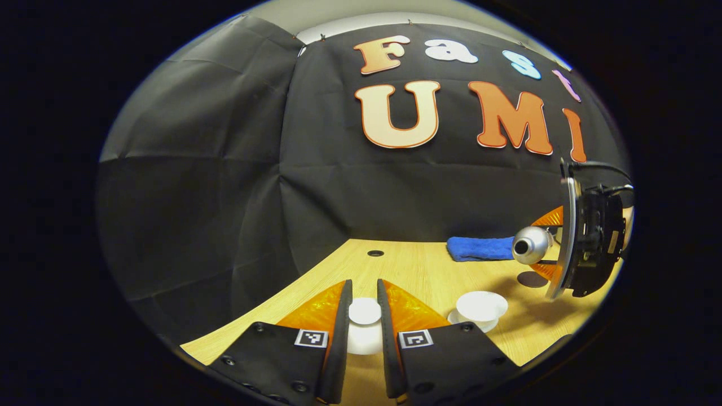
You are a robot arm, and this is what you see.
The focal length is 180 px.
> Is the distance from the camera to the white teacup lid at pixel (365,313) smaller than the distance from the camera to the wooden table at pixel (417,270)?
Yes.
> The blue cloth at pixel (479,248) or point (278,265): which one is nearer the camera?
The blue cloth at pixel (479,248).
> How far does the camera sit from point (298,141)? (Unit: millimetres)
656 millimetres.
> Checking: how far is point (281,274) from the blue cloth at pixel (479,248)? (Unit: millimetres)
741 millimetres.
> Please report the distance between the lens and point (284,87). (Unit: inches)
23 inches.
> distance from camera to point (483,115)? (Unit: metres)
0.46 metres.
